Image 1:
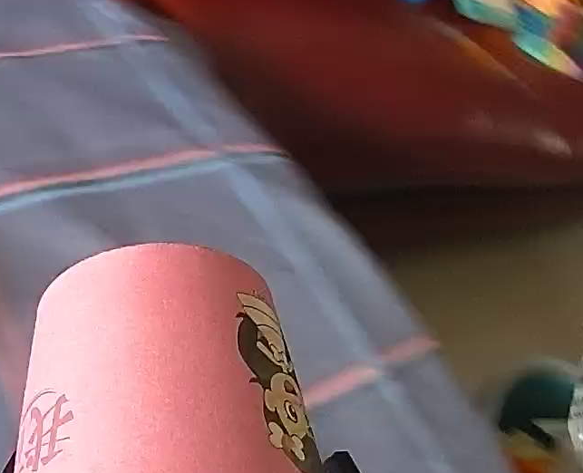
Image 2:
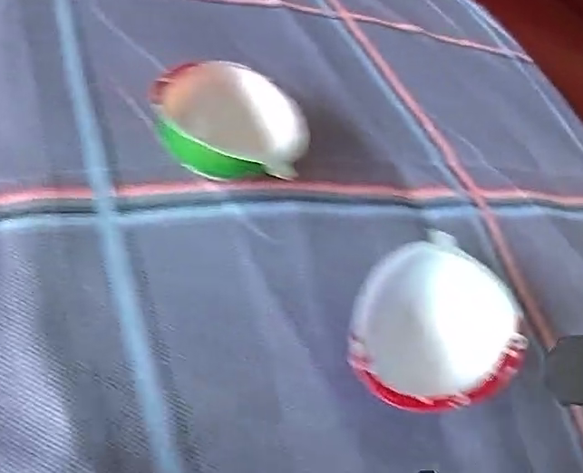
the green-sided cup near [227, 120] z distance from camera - 19.6 cm
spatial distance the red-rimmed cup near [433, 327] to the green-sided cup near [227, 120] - 9.9 cm
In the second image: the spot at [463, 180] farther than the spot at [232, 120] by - 6.9 cm
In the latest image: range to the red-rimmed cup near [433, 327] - 17.3 cm
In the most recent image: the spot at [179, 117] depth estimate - 18.2 cm
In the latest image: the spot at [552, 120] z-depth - 37.1 cm
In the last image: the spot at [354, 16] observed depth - 33.9 cm
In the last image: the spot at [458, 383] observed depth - 16.1 cm
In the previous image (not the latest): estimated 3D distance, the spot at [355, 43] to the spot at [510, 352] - 71.3 cm
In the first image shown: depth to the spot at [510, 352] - 110.0 cm
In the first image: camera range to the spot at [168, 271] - 9.3 cm
